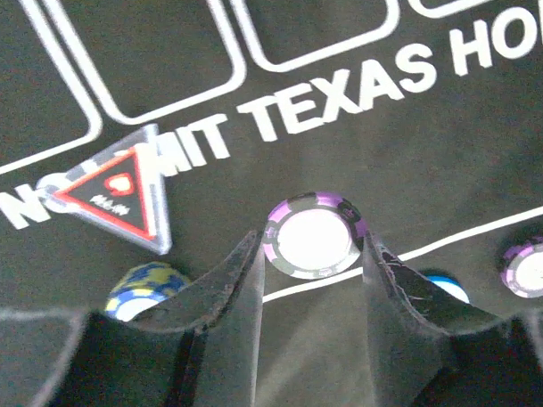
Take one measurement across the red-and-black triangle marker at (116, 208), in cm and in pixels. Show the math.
Real size ≈ 3.7 cm
Edge pixels: (94, 171), (131, 232)
Size in pixels = √((131 - 94)² + (232 - 171)²) = 71 px
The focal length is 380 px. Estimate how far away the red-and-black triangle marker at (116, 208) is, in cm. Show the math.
Depth = focal length · real size / size in pixels = 380 · 3.7 / 71 = 19.8 cm
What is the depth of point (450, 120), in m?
0.204
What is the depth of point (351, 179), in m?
0.213
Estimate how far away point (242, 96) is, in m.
0.192
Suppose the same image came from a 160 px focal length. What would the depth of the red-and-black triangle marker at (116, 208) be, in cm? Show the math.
Depth = focal length · real size / size in pixels = 160 · 3.7 / 71 = 8.3 cm
